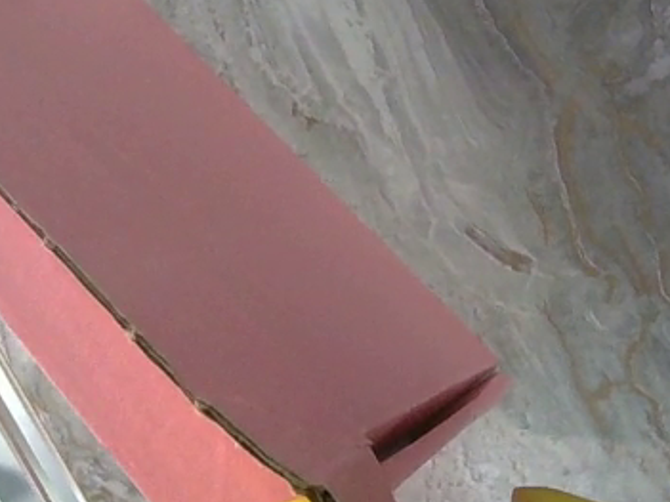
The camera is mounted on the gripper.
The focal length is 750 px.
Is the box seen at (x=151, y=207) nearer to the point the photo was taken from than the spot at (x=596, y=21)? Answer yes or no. yes
